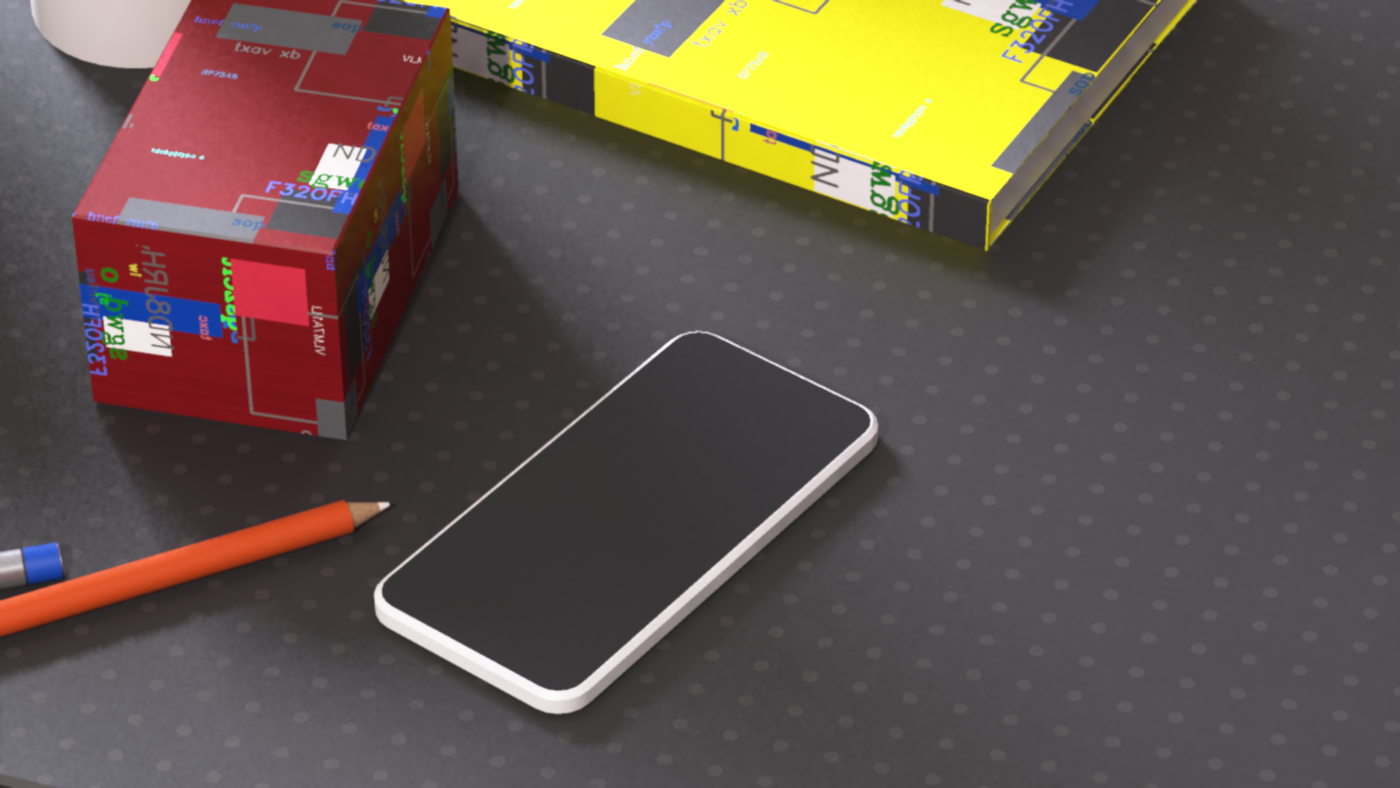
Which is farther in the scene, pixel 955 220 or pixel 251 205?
pixel 955 220

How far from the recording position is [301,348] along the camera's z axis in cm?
128.6

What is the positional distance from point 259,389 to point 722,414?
0.135m

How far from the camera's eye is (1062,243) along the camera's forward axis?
137.6cm

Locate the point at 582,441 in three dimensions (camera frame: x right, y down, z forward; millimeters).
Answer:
(-34, 14, 1293)

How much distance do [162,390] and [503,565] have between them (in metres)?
0.127

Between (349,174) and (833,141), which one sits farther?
(833,141)

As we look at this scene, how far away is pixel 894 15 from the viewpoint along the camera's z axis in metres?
1.435

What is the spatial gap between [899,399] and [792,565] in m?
0.079

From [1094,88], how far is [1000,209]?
2.58 inches

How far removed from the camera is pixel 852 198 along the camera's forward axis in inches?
54.69

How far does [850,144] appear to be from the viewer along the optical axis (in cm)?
138.2

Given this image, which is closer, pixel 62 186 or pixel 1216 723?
pixel 1216 723

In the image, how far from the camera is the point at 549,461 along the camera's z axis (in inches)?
50.62

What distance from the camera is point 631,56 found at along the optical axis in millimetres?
1418

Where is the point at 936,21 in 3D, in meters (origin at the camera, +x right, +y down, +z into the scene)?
(0.076, -0.119, 1.432)

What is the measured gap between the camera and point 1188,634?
1.242 m

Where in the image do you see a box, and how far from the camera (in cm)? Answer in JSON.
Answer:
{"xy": [269, 210], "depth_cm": 127.5}
